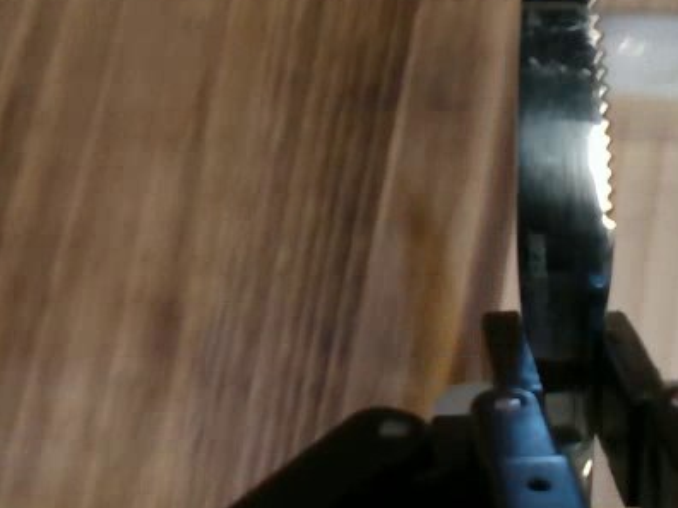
1. Let me check the distance from the spot at 45,336 to the spot at 586,14. (Unit: centimetres) Roughly is fine. Leave out the unit.
30
2. What is the Euclidean distance between the spot at 487,38 and the spot at 245,243 in centimetres? Roughly is fine. Leave out the unit.
12
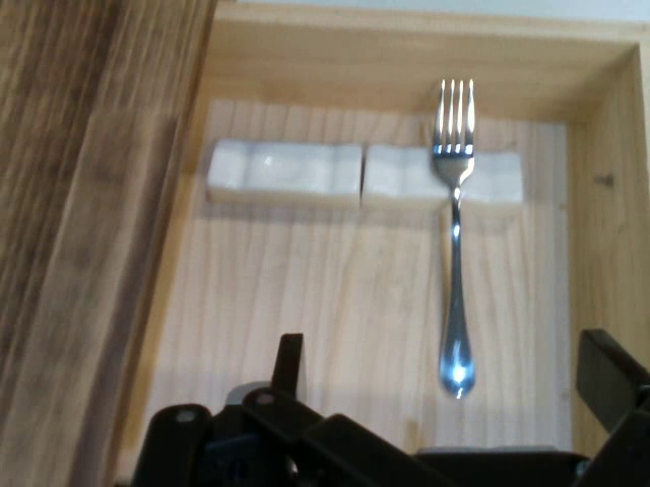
3. Let me check the distance from the spot at 206,174 to the spot at 182,380. (Unit: centimetres) Roughly is fine. Leave out the unit.
15
4. What is the Euclidean distance between the spot at 335,267 and the spot at 189,161 in centimetres? Roughly is fine. Leave out the unit.
13
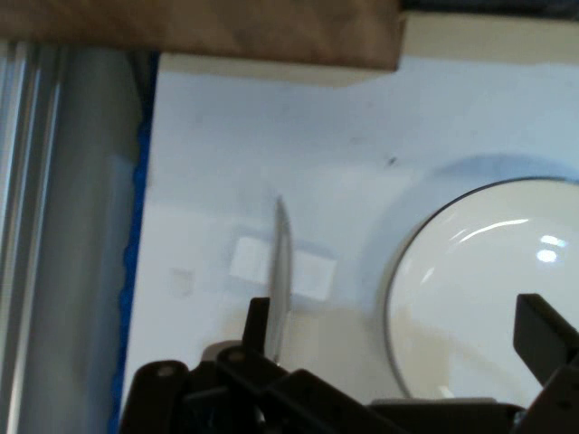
5. Let me check the distance from the spot at 399,394 to the spot at 284,174. (Unit: centimetres) Roughly is fine. Leave out the unit.
18
6. What is the Euclidean distance between the spot at 142,352 and the spot at 507,130 in centimetres? Roughly is fine. Leave out the unit.
31
